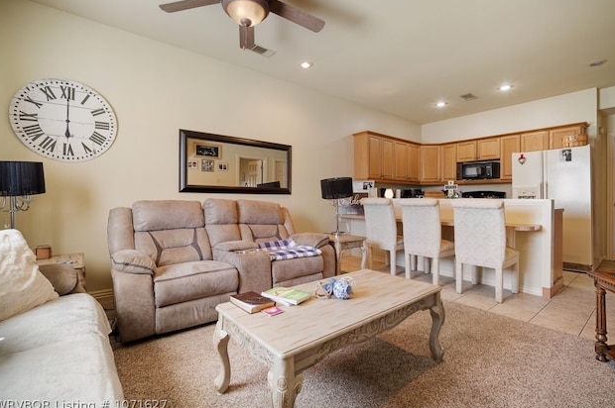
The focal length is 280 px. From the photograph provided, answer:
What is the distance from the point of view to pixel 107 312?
266 centimetres

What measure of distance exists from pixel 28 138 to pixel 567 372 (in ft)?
14.3

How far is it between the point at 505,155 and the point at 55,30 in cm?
644

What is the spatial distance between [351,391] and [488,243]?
2167mm

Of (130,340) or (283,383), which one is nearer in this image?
(283,383)

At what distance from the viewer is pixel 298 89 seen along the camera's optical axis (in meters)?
4.33

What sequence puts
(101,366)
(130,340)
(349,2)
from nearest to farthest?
(101,366)
(130,340)
(349,2)

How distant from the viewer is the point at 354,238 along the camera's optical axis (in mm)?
3521

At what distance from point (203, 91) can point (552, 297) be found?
4505 millimetres

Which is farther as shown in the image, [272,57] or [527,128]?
[527,128]

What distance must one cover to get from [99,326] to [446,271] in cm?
380

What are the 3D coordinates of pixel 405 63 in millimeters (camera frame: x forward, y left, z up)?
(3614, -1252, 1797)

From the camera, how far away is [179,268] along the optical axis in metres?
2.35

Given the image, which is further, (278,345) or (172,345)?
(172,345)

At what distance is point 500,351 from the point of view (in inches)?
75.9

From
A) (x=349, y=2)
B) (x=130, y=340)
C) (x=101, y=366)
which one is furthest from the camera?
(x=349, y=2)

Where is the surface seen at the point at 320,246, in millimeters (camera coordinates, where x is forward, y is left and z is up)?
(3195, -152, -475)

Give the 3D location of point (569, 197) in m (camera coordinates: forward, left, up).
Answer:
(4.12, -3.83, 0.09)

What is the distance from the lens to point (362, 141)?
4.96 meters

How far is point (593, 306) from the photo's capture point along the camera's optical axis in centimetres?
269

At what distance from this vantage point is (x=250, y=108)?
384 centimetres

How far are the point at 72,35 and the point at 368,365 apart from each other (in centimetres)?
378

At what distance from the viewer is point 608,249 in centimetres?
467
